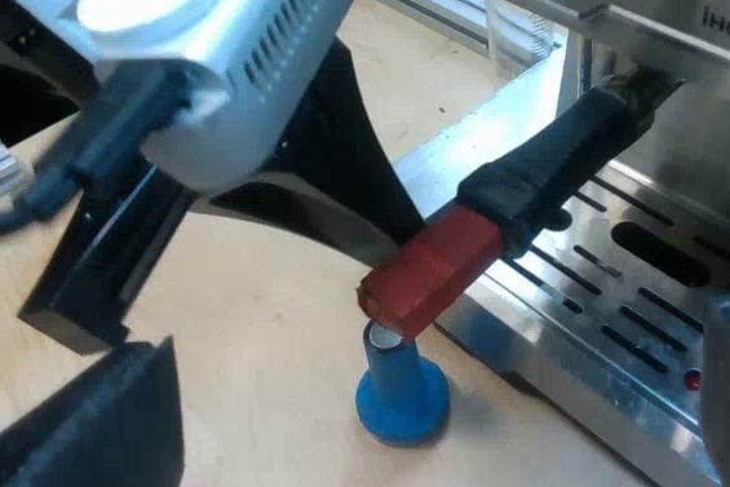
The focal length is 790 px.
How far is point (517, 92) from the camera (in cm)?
52.8
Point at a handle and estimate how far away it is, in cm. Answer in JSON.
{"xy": [543, 177], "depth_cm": 26.0}
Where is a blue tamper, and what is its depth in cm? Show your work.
Pixel: (401, 397)
Endpoints: (361, 380), (449, 392)
Size in pixels = sqrt((449 - 361)**2 + (392 - 380)**2) = 89 px
True size ~ 4.7 cm
Distance = focal length * true size / size in pixels = 790 * 4.7 / 89 = 41.7 cm
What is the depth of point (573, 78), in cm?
45.5
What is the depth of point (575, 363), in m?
0.38
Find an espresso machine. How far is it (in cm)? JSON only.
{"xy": [724, 16], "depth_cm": 22.4}
